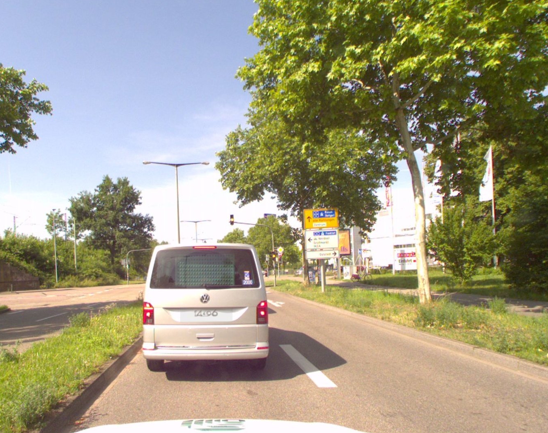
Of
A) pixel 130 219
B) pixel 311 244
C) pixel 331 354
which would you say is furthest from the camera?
pixel 130 219

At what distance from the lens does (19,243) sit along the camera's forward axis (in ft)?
152

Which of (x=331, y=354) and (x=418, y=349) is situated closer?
(x=331, y=354)

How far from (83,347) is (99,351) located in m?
0.39

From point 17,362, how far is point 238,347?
3.10 metres

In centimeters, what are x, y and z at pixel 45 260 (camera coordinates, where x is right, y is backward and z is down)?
(-3047, -4839, 548)

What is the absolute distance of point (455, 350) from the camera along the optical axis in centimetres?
771

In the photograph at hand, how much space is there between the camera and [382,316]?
11318 mm

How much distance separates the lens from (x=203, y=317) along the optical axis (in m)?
5.57

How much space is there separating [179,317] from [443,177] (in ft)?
46.6

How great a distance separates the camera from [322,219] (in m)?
24.3

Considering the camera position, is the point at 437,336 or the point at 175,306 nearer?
the point at 175,306

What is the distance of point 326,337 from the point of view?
900cm

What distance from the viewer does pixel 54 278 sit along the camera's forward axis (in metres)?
47.7

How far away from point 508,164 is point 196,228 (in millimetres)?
56503

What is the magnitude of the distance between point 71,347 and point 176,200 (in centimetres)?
2592

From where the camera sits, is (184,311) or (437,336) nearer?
(184,311)

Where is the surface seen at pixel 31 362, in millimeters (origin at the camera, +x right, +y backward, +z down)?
(-3473, -4997, 2046)

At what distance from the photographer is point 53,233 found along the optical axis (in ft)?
192

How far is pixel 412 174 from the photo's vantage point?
527 inches

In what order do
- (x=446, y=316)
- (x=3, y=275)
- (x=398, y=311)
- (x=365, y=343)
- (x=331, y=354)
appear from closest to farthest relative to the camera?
(x=331, y=354), (x=365, y=343), (x=446, y=316), (x=398, y=311), (x=3, y=275)

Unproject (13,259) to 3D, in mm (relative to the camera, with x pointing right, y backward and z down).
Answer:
(-31941, -43778, 4967)

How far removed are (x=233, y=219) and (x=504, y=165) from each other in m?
20.4
